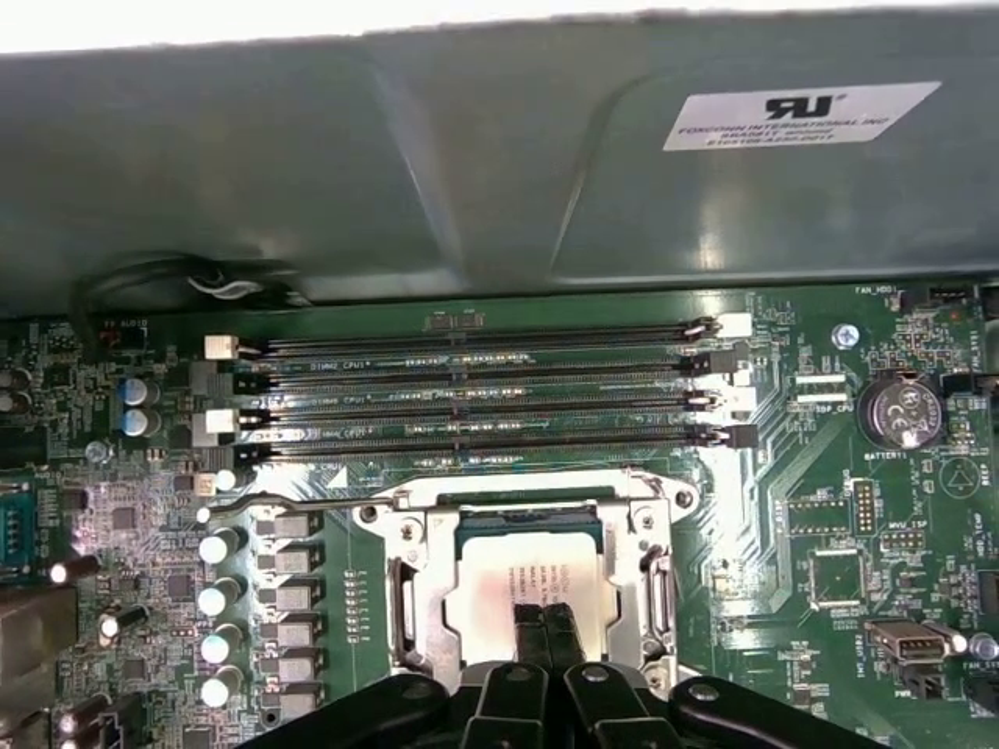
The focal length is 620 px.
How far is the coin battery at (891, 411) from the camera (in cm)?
17.1
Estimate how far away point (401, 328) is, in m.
0.187
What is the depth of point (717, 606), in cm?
18.3
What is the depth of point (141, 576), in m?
0.185
